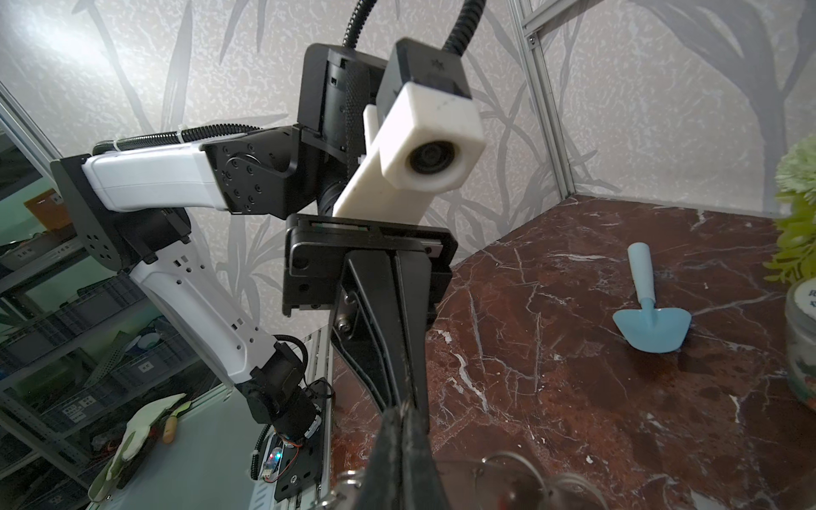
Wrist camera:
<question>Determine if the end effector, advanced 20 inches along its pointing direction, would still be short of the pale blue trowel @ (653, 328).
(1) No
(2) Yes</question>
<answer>(1)</answer>
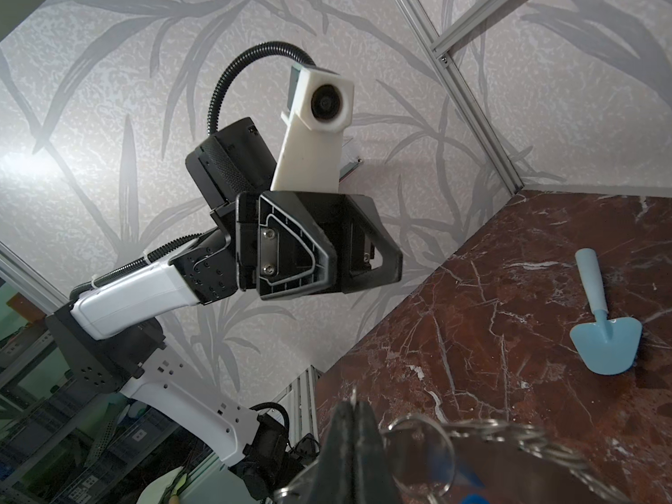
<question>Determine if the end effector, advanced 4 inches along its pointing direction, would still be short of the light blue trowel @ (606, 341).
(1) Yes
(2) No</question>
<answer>(1)</answer>
